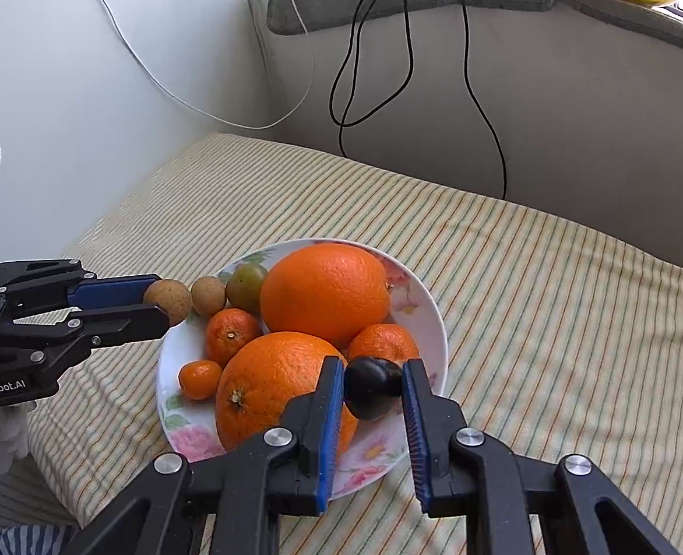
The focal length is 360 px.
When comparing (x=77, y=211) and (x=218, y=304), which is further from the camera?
(x=77, y=211)

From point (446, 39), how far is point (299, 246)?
0.300 meters

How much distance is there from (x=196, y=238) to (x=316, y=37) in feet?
1.106

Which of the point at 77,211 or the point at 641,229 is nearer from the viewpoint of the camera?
the point at 641,229

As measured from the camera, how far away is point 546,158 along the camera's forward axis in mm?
365

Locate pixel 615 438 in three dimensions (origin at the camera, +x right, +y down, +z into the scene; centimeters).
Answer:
(15.9, 9.6, 15.0)

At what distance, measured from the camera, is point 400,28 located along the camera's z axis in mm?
353

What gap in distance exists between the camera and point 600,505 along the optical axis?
0.048 m

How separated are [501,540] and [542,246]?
0.256 metres

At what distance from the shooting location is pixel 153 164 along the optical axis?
0.468 m

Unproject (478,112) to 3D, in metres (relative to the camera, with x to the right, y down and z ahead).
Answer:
(0.164, -0.202, 0.381)

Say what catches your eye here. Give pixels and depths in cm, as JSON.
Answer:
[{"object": "kiwi", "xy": [169, 301], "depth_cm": 16.7}, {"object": "bowl", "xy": [433, 312], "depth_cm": 20.0}]

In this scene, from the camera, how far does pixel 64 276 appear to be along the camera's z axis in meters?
0.166

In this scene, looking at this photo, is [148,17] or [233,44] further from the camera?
[233,44]

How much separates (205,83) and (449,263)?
47.0 cm

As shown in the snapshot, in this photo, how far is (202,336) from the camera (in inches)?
9.09

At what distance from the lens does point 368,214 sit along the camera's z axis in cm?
31.3

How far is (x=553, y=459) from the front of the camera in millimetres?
155
